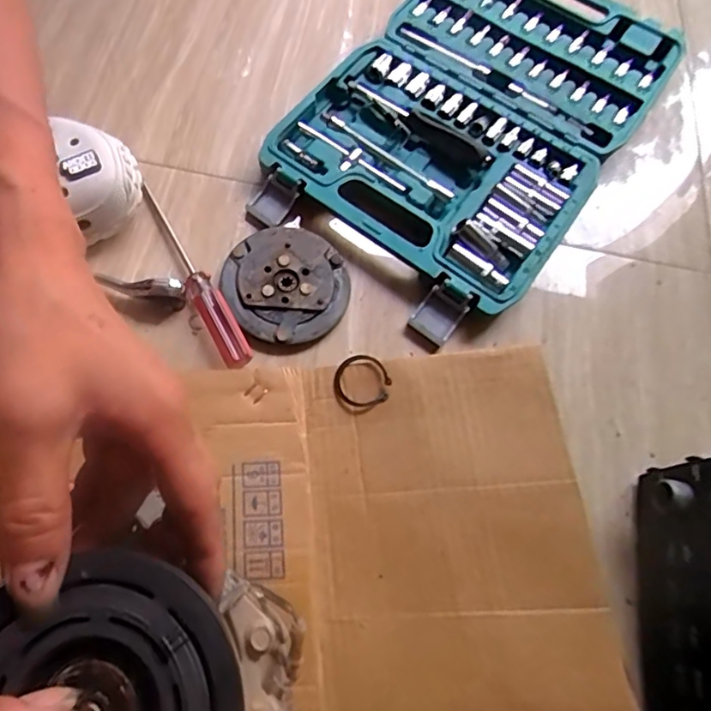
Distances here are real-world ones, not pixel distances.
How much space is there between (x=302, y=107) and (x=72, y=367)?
368mm

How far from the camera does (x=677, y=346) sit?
1.644 ft

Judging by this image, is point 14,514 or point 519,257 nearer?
point 14,514

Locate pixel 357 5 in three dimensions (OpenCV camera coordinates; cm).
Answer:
(0.1, -36.1, 55.9)

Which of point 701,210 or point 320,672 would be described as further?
point 701,210

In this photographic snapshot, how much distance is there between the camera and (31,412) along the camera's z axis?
0.576ft

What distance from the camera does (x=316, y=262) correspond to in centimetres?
44.7

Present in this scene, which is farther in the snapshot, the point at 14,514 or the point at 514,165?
the point at 514,165

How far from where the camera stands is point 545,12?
1.801 ft

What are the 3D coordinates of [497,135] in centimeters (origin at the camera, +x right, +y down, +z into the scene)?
(11.8, -18.9, 49.4)

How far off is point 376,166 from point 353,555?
12.02 inches

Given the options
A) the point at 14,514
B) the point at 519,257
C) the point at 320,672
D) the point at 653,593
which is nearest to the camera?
the point at 14,514

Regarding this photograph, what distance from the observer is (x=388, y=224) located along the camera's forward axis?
45.3 centimetres

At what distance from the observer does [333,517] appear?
1.295ft

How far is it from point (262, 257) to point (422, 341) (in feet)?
0.46

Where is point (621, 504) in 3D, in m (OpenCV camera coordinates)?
(0.182, 0.102, 0.450)

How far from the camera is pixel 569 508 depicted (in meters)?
0.39

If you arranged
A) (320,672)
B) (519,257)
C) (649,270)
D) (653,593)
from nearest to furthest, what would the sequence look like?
(320,672) < (653,593) < (519,257) < (649,270)

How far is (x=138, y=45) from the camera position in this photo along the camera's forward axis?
0.50m

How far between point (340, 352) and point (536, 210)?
0.20 metres

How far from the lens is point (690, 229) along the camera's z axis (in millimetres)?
516

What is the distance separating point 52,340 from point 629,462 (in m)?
0.42

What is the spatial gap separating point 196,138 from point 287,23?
0.543 ft
